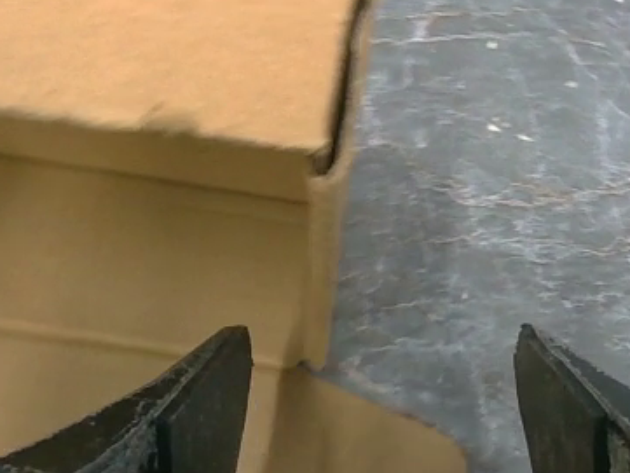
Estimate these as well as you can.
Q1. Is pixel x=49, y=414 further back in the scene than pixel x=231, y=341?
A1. yes

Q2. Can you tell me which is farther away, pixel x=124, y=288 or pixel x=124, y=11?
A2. pixel x=124, y=288

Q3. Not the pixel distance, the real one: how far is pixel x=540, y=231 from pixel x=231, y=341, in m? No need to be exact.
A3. 0.11

